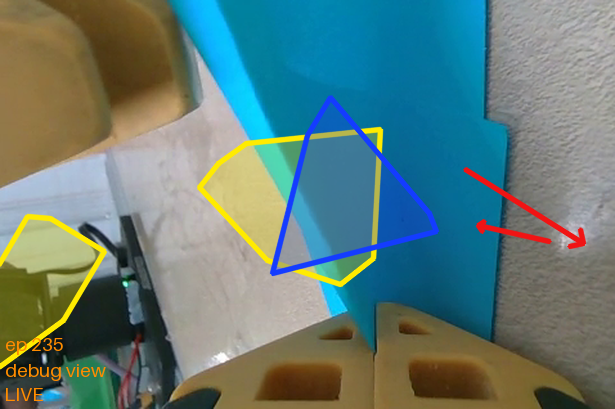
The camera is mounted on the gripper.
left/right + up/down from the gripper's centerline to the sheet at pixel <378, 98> Jog 0.0 centimetres to the left and 4.4 centimetres up.
